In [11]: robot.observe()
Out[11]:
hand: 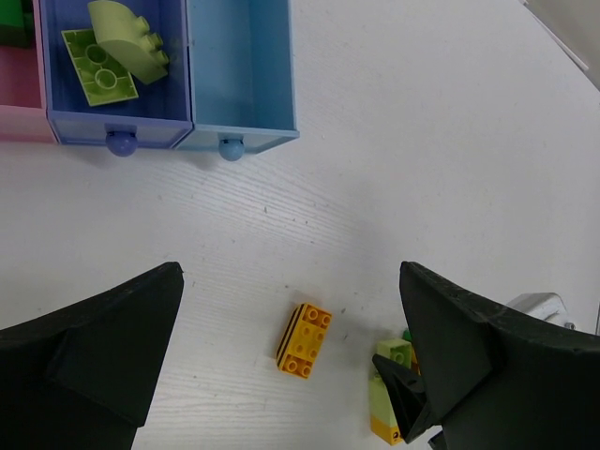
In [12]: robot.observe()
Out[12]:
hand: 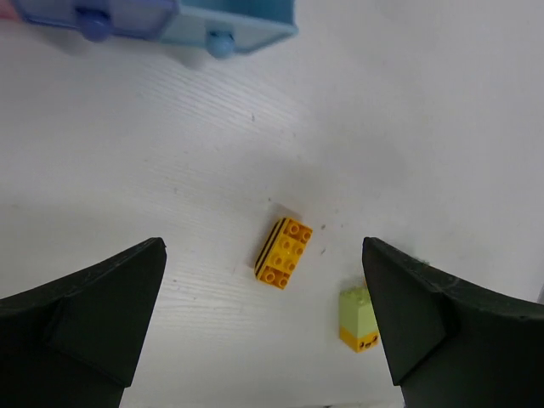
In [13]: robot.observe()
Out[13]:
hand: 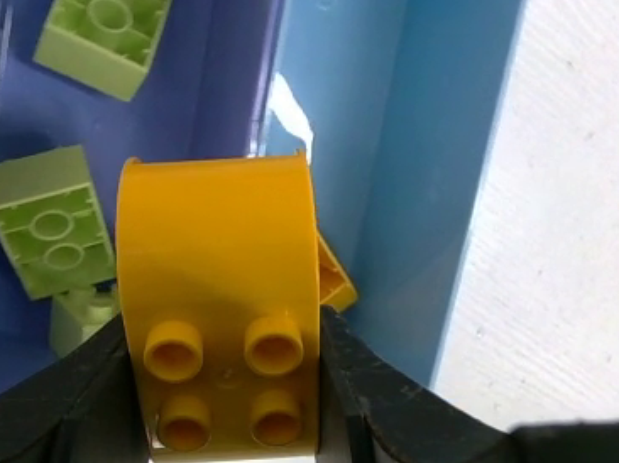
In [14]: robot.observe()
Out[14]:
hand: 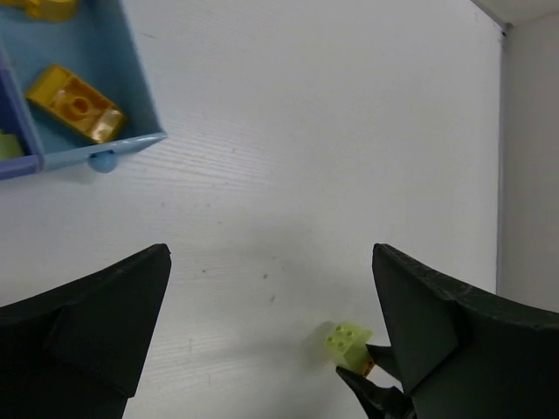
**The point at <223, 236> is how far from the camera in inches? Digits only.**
13.3

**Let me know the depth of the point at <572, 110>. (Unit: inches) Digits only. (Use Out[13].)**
11.9

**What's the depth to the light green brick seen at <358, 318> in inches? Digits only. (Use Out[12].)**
13.7

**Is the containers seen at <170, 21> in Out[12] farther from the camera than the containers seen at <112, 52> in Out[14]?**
no

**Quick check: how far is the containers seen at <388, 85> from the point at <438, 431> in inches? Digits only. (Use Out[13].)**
8.0

